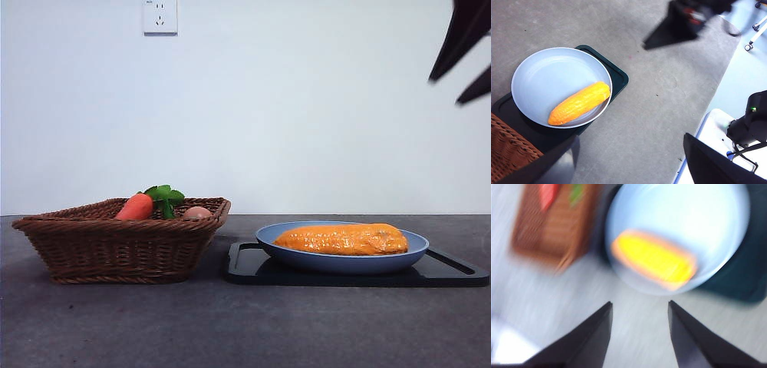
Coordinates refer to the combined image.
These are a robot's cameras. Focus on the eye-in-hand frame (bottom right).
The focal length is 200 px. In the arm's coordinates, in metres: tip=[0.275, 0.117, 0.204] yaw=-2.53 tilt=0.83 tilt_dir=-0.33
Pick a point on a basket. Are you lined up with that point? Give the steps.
Basket: pixel (554, 222)
Going straight down, the gripper lands at: (713, 312)
Error right in the picture: about -0.306 m
Error up in the picture: about 0.187 m
Picture right, in the arm's axes = (cos(yaw), sin(yaw)) = (cos(-2.53), sin(-2.53)) = (-0.819, -0.574)
Picture up, in the arm's axes = (-sin(yaw), cos(yaw)) = (0.574, -0.819)
Move = error right * picture right + error up * picture up = -0.306 * (-0.819, -0.574) + 0.187 * (0.574, -0.819) = (0.358, 0.022) m
Goal = tip + move = (0.275, 0.117) + (0.358, 0.022) = (0.633, 0.139) m
Distance to move = sqrt(0.358^2 + 0.022^2) = 0.359 m
Lined up (within 0.02 m)? 0.359 >= 0.02, so no
